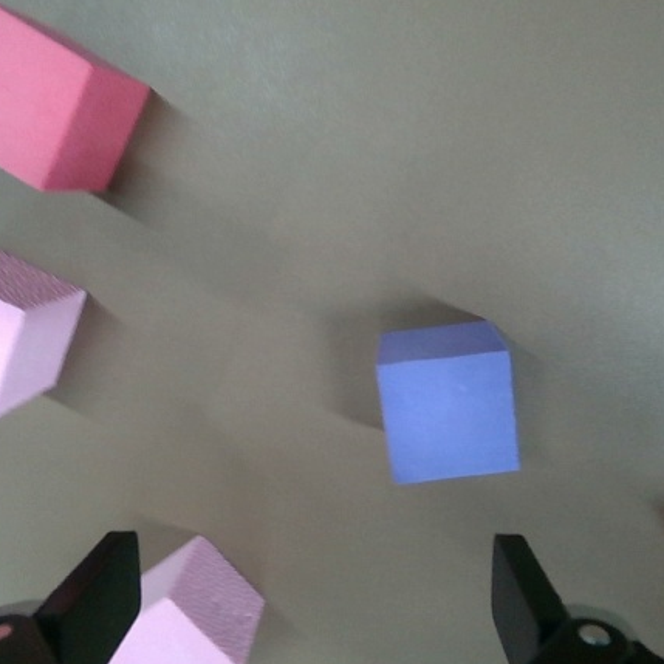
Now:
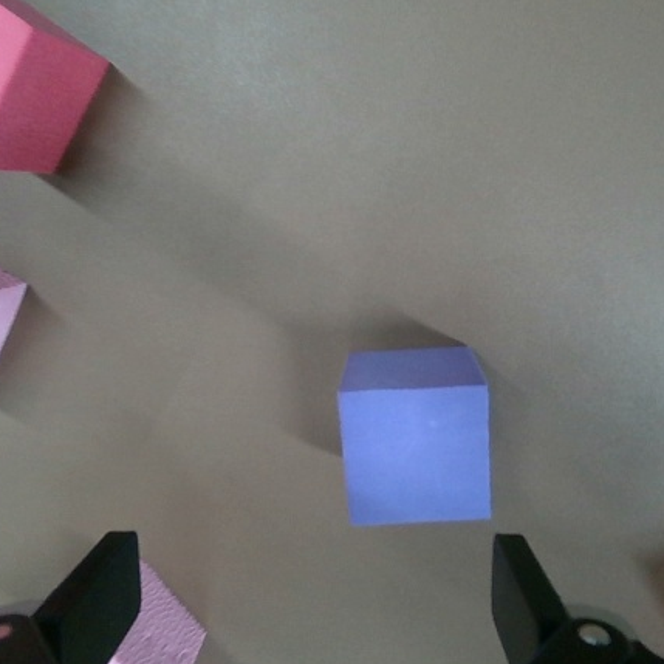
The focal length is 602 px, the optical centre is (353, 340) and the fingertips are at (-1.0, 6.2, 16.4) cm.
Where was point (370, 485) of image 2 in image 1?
[410, 446]
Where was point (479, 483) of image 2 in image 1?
[506, 439]
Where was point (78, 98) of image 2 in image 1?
[125, 121]
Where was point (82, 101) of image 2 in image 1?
[129, 124]
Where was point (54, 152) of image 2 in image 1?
[107, 171]
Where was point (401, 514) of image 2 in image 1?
[439, 471]
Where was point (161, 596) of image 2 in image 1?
[221, 567]
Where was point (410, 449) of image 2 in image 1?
[443, 412]
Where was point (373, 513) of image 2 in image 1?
[414, 471]
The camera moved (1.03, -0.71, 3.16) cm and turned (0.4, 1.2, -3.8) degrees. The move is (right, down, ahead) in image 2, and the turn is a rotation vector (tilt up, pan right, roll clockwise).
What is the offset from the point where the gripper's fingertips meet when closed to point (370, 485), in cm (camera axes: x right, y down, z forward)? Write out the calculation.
In image 1: (410, 446)
Lens distortion: small
With the camera's turn undone = (410, 446) rotated by (-0.4, -1.2, 3.8) degrees = (390, 453)
Parallax in y = 453 - 485 = -32 px
Pixels from centre = 453 - 340 = 113 px
Depth = (focal length × move down - pixels from centre × move ahead) / parallax = (602 × (-0.71) - 113 × 3.16) / (-32) = (-427.42 - 357.08) / (-32) = -784.5 / (-32) = 24.5 cm
Right of the camera = (x - centre x) × depth / focal length = (370 - 353) × 24.5 / 602 = 0.7 cm
Down from the camera = (y - centre y) × depth / focal length = (485 - 340) × 24.5 / 602 = 5.9 cm
Offset = (right, down, depth) - fingertips = (0.7, 5.9, 24.5) - (-1.0, 6.2, 16.4) = (1.7, -0.3, 8.1) cm
Between the fingers? no
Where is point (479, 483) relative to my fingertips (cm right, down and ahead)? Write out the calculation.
In image 1: (506, 439)
Lens distortion: small
With the camera's turn undone = (506, 439) rotated by (-0.4, -1.2, 3.8) degrees = (486, 452)
Parallax in y = 452 - 483 = -31 px
Pixels from centre = 452 - 340 = 112 px
Depth = (focal length × move down - pixels from centre × move ahead) / parallax = (602 × (-0.71) - 112 × 3.16) / (-31) = (-427.42 - 353.92) / (-31) = -781.34 / (-31) = 25.2 cm
Right of the camera = (x - centre x) × depth / focal length = (479 - 353) × 25.2 / 602 = 5.3 cm
Down from the camera = (y - centre y) × depth / focal length = (483 - 340) × 25.2 / 602 = 6.0 cm
Offset = (right, down, depth) - fingertips = (5.3, 6.0, 25.2) - (-1.0, 6.2, 16.4) = (6.3, -0.2, 8.8) cm
Between the fingers? no
